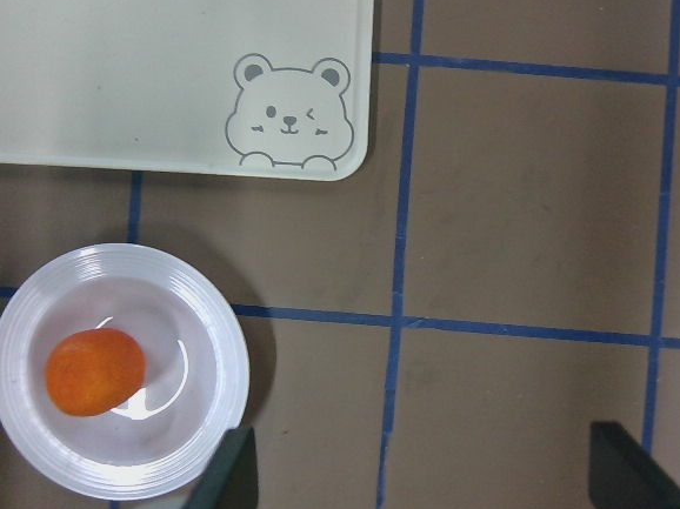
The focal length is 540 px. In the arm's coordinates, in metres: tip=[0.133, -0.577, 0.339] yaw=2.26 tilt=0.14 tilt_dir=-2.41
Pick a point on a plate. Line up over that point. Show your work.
Plate: at (139, 450)
Where the gripper would land: (397, 321)
Offset right in the image: about -0.234 m
Offset up in the image: about -0.111 m
Image right, in the arm's axes = (cos(yaw), sin(yaw)) = (cos(2.26), sin(2.26)) = (-0.636, 0.772)
Image up, in the arm's axes = (-sin(yaw), cos(yaw)) = (-0.772, -0.636)
Move = offset right * image right + offset up * image up = -0.234 * (-0.636, 0.772) + (-0.111) * (-0.772, -0.636) = (0.235, -0.110) m
Goal = tip + move = (0.133, -0.577) + (0.235, -0.110) = (0.368, -0.687) m
Distance to move = sqrt(0.235^2 + (-0.110)^2) = 0.259 m
Lined up before the move (within 0.02 m)? 0.259 >= 0.02, so no
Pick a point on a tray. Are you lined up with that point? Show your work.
Tray: at (226, 66)
Where the gripper would land: (397, 321)
Offset right in the image: about -0.151 m
Offset up in the image: about 0.236 m
Image right, in the arm's axes = (cos(yaw), sin(yaw)) = (cos(2.26), sin(2.26)) = (-0.636, 0.772)
Image up, in the arm's axes = (-sin(yaw), cos(yaw)) = (-0.772, -0.636)
Move = offset right * image right + offset up * image up = -0.151 * (-0.636, 0.772) + 0.236 * (-0.772, -0.636) = (-0.086, -0.267) m
Goal = tip + move = (0.133, -0.577) + (-0.086, -0.267) = (0.047, -0.844) m
Distance to move = sqrt((-0.086)^2 + (-0.267)^2) = 0.281 m
Lined up (within 0.02 m)? 0.281 >= 0.02, so no
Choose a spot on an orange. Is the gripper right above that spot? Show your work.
Orange: at (95, 369)
Where the gripper would land: (397, 321)
Offset right in the image: about -0.242 m
Offset up in the image: about -0.027 m
Image right, in the arm's axes = (cos(yaw), sin(yaw)) = (cos(2.26), sin(2.26)) = (-0.636, 0.772)
Image up, in the arm's axes = (-sin(yaw), cos(yaw)) = (-0.772, -0.636)
Move = offset right * image right + offset up * image up = -0.242 * (-0.636, 0.772) + (-0.027) * (-0.772, -0.636) = (0.175, -0.170) m
Goal = tip + move = (0.133, -0.577) + (0.175, -0.170) = (0.308, -0.747) m
Distance to move = sqrt(0.175^2 + (-0.170)^2) = 0.244 m
Lined up (within 0.02 m)? 0.244 >= 0.02, so no
